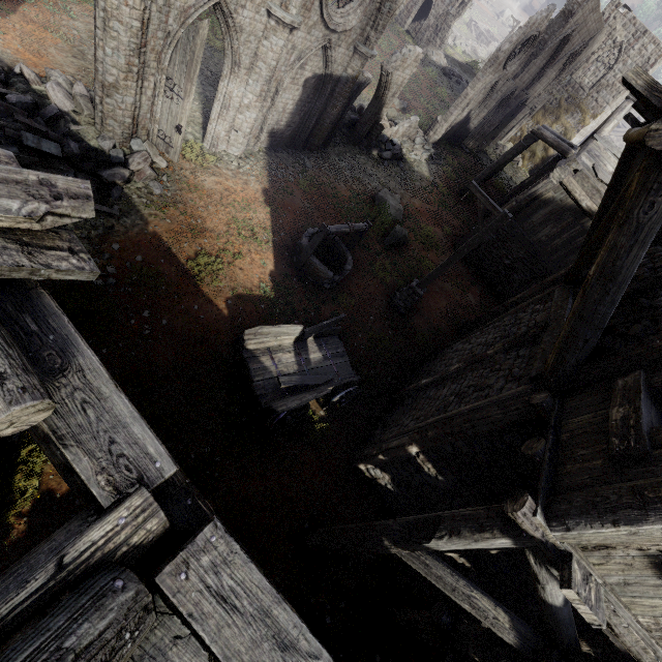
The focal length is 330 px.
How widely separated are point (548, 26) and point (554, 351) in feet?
82.9

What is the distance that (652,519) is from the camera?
2850 mm

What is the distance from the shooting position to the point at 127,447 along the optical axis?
1900mm

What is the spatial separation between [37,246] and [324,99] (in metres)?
13.7

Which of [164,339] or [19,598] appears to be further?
[164,339]

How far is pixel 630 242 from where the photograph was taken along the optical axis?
3930mm

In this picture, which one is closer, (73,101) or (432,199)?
(73,101)

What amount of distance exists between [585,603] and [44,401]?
15.1 ft

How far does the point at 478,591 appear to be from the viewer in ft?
15.6

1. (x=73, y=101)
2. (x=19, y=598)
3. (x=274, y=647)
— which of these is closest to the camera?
(x=19, y=598)

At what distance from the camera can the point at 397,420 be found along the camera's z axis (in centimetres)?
869

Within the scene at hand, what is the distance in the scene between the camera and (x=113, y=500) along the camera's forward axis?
1.76m

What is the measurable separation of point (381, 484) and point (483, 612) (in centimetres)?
381

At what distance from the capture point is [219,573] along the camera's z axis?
1.85 meters

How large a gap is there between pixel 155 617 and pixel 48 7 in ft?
57.8

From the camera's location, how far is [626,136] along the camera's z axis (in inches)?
245

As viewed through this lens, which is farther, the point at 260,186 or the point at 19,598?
the point at 260,186

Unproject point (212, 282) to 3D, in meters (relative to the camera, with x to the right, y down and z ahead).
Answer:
(-3.25, -1.32, 9.07)

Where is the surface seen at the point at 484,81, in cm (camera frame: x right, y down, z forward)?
(901, -1466, 1942)

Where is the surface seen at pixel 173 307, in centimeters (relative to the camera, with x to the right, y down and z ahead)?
(-395, -58, 830)

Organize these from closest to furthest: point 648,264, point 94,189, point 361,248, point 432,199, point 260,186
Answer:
point 648,264, point 94,189, point 260,186, point 361,248, point 432,199

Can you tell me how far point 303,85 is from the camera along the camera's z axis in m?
11.9

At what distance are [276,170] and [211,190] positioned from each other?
10.7 ft
